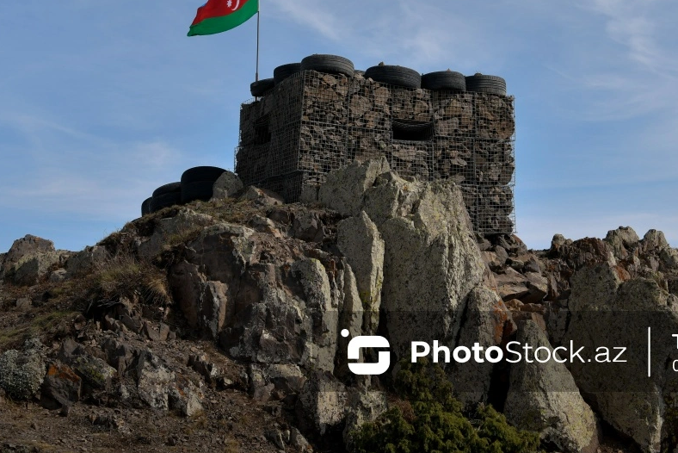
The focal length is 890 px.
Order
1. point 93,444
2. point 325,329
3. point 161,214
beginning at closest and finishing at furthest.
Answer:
point 93,444 < point 325,329 < point 161,214

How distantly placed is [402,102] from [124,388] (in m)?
19.5

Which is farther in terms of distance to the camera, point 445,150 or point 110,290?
point 445,150

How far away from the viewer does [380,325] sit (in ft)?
85.9

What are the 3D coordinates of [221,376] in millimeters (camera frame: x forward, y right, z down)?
(23061, -2990, 3839)

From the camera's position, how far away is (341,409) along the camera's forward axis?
22364 millimetres

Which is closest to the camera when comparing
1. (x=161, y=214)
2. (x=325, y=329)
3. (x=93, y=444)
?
(x=93, y=444)

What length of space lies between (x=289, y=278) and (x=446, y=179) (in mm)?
11243

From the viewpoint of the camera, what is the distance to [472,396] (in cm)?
2403

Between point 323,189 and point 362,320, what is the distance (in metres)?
6.85

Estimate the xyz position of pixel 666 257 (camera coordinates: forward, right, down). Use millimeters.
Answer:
(32961, 12420, 1199)

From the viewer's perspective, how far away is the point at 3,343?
2411 cm

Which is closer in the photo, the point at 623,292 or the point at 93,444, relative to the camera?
the point at 93,444

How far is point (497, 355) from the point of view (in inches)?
973

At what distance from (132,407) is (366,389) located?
19.1ft

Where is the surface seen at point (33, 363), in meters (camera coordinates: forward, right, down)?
(22.24, -7.41, 3.34)

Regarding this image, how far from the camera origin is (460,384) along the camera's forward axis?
24.3 m

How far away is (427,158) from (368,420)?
1693 cm

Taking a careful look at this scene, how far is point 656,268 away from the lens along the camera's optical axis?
32321 mm

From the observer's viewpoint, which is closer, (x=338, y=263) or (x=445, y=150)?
(x=338, y=263)

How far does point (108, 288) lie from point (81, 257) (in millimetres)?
6042

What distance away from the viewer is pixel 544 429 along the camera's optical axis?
22.9 metres

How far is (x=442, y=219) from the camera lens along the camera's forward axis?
92.1 ft
